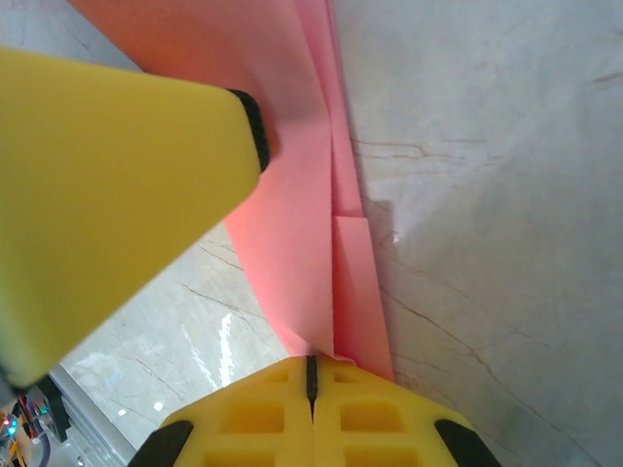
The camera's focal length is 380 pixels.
Let me know the depth of pixel (376,144). 66 mm.
Please determine how far apart pixel (191,341) and pixel (591,313) are. 119 mm.
So how far away from us is pixel (335,33) in this picture? 63 mm.
Estimate how far pixel (335,33) lies from pixel (190,45) in the physical scene. 34 mm.
